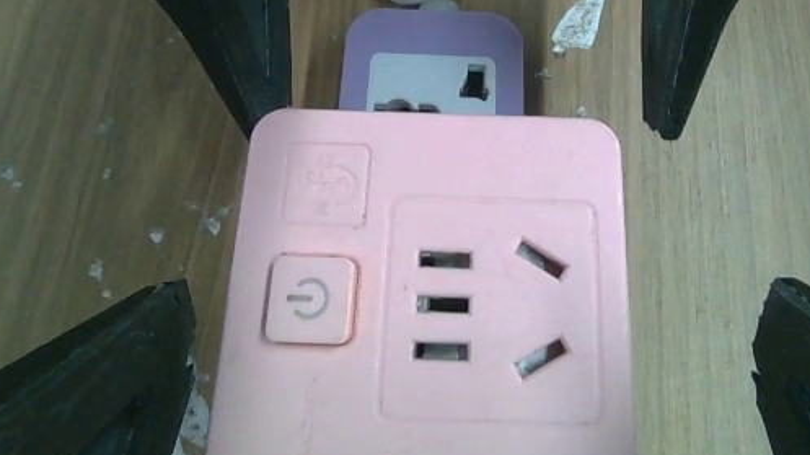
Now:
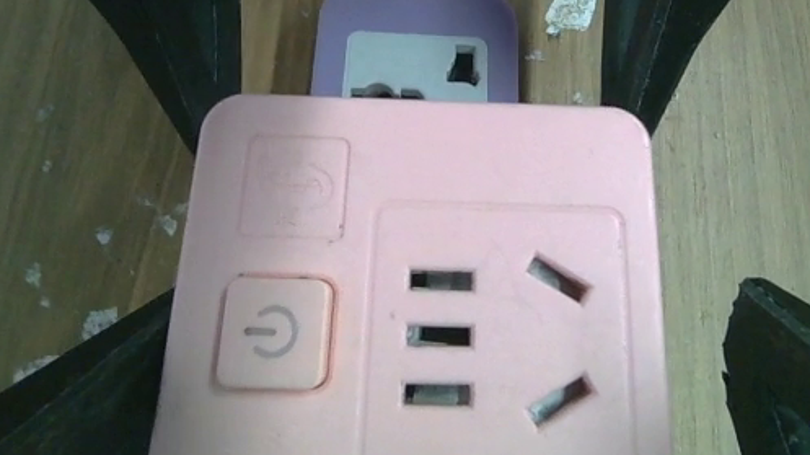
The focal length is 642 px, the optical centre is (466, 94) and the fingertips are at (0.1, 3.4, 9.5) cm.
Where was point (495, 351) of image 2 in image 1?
[489, 317]
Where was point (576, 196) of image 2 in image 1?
[557, 192]
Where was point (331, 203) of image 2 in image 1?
[356, 196]
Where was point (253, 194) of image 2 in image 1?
[293, 190]
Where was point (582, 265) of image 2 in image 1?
[561, 248]
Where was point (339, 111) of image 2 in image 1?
[362, 122]
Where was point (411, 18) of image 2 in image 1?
[428, 41]
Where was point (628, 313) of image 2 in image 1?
[598, 288]
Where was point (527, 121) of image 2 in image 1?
[518, 129]
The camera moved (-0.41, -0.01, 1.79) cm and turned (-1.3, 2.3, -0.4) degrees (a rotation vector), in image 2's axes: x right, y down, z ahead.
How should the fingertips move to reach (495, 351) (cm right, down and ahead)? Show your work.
Same point in image 1: (489, 317)
Lens distortion: small
Corrected for the turn = (489, 317) rotated by (1.3, -2.3, 0.4) degrees = (462, 301)
Disparity in y = 301 - 351 = -50 px
Pixels from centre = 301 - 94 = 207 px
Depth = (focal length × move down - pixels from centre × move ahead) / disparity = (642 × (-0.01) - 207 × 1.79) / (-50) = (-6.42 - 370.53) / (-50) = -376.95 / (-50) = 7.5 cm
Right of the camera = (x - centre x) × depth / focal length = (495 - 466) × 7.5 / 642 = 0.3 cm
Down from the camera = (y - centre y) × depth / focal length = (351 - 94) × 7.5 / 642 = 3.0 cm
Offset = (right, down, depth) - fingertips = (0.3, 3.0, 7.5) - (0.1, 3.4, 9.5) = (0.2, -0.4, -2.0) cm
Between the fingers? maybe
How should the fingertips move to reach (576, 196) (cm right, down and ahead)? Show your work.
Same point in image 1: (557, 192)
Lens distortion: small
Corrected for the turn = (557, 192) rotated by (1.3, -2.3, 0.4) degrees = (530, 177)
Disparity in x = 530 - 576 = -46 px
Pixels from centre = 530 - 466 = 64 px
Depth = (focal length × move right - pixels from centre × move ahead) / disparity = (642 × (-0.41) - 64 × 1.79) / (-46) = (-263.22 - 114.56) / (-46) = -377.78 / (-46) = 8.2 cm
Right of the camera = (x - centre x) × depth / focal length = (576 - 466) × 8.2 / 642 = 1.4 cm
Down from the camera = (y - centre y) × depth / focal length = (196 - 94) × 8.2 / 642 = 1.3 cm
Offset = (right, down, depth) - fingertips = (1.4, 1.3, 8.2) - (0.1, 3.4, 9.5) = (1.3, -2.1, -1.3) cm
Between the fingers? no
